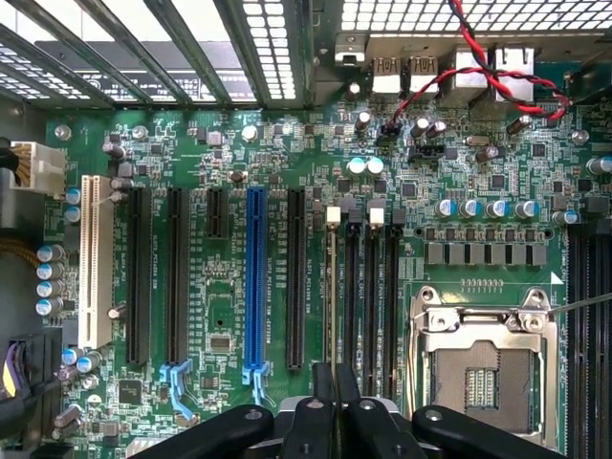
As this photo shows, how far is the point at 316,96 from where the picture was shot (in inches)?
7.83

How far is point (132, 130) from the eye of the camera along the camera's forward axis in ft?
0.66

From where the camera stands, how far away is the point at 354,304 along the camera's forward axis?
0.20 m

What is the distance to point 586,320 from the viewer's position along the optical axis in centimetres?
19.0

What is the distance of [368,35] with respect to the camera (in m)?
0.16

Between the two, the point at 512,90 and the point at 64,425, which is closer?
the point at 512,90

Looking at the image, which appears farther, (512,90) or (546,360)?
(546,360)

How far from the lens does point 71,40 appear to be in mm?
134

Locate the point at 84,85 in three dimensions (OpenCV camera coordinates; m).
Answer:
(-0.103, -0.069, 0.174)

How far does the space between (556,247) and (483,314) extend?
5.2 cm

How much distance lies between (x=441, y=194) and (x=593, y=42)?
91mm

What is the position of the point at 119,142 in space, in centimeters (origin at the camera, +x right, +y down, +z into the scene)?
(-10.0, -4.9, 20.1)

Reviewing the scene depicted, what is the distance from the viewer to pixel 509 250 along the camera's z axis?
19.1cm

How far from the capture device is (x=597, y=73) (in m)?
0.18

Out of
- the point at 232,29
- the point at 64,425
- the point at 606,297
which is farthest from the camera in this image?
the point at 64,425

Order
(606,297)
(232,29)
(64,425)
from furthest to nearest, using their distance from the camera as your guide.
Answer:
(64,425) > (606,297) > (232,29)

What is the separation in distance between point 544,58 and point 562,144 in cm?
4.6

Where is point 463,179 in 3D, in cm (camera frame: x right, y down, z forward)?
(8.3, -2.9, 19.6)

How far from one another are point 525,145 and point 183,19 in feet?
0.57

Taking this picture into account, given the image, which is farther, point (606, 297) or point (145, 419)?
point (145, 419)

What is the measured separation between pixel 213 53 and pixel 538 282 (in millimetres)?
212

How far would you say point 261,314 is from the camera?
19.2 centimetres

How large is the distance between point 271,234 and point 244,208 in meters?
0.02
